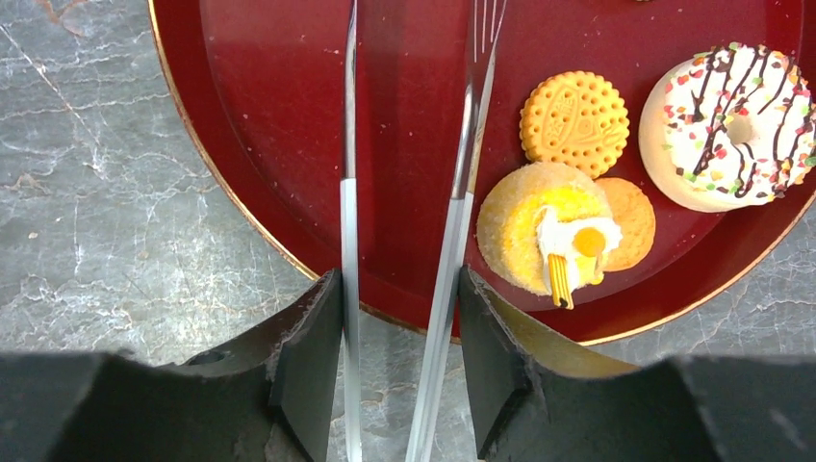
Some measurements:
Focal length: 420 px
Give the horizontal offset in the image from the fingertips to the yellow biscuit at 573,125. No need to be exact. Use a full sentence. For the fingers to line up with the yellow biscuit at 573,125, the hand should shift 0.07 metres right.
What forward advance puts the fingertips level with the red plate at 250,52? No need to be exact. Use a full sentence. In the pointing direction, the distance still to close between the jaws and the red plate is 0.09 metres.
Tell me how much farther the gripper must advance to line up with the yellow biscuit at 573,125. No need to be exact. Use a full sentence. Only counting the approach direction, the yellow biscuit at 573,125 is forward of the fingertip plane by 0.07 metres.
